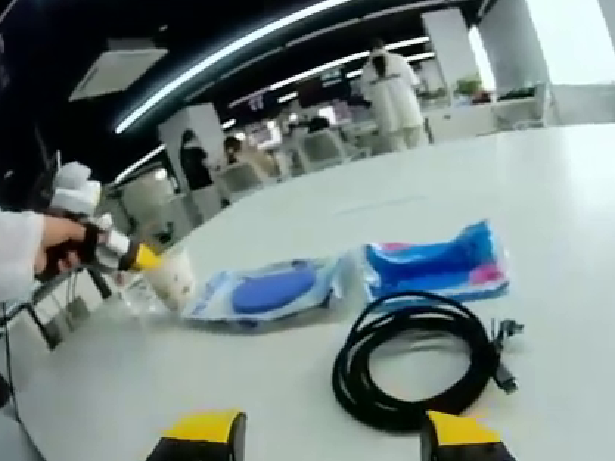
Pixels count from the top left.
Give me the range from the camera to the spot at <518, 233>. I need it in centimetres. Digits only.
29.2
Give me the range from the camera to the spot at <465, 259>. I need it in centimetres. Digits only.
25.8
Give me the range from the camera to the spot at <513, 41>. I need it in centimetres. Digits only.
349.0
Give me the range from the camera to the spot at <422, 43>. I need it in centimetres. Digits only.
468.7
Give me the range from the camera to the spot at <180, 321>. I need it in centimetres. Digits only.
38.5
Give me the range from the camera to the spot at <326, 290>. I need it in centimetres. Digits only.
29.0
